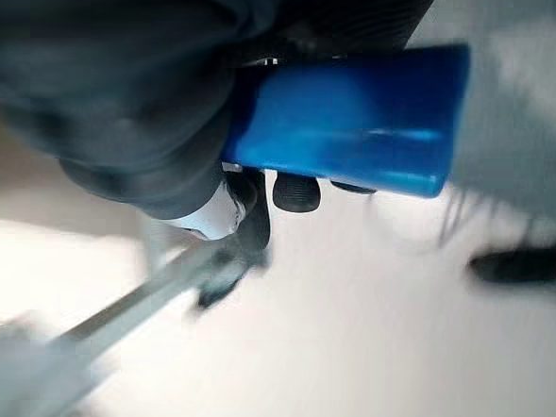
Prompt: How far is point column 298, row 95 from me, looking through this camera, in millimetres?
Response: Around 78 mm

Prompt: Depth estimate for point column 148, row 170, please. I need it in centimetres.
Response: Around 6.5 cm

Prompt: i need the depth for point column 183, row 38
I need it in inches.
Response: Around 1.9 in

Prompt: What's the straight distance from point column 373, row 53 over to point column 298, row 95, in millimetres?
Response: Around 19 mm

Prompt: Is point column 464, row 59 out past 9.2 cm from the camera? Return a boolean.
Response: False

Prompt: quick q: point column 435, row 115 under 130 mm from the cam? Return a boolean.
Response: True

